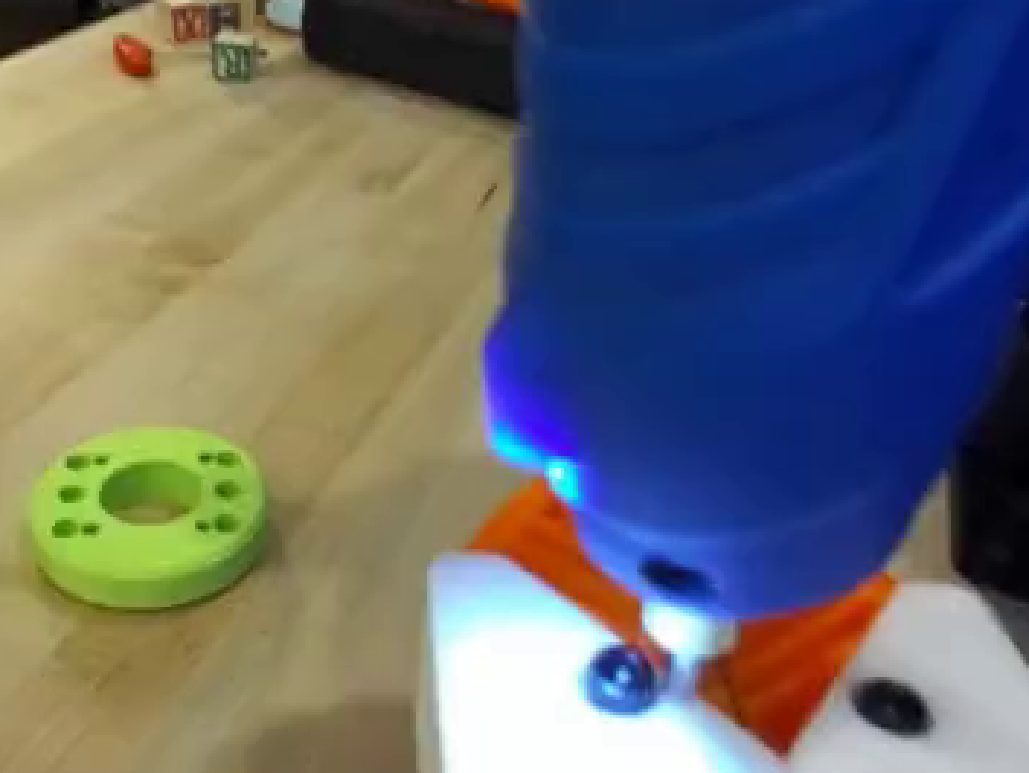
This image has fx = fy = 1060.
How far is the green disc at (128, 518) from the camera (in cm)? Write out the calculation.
Actual size ≈ 8.5 cm
Endpoints: (30, 518), (265, 518)
Apparent size = 265 − 30 = 235 px
Distance from the camera = focal length × actual size / apparent size = 1060 × 8.5 / 235 = 38.3 cm
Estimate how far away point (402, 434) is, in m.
0.47
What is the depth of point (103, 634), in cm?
36.7
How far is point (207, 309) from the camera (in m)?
0.55
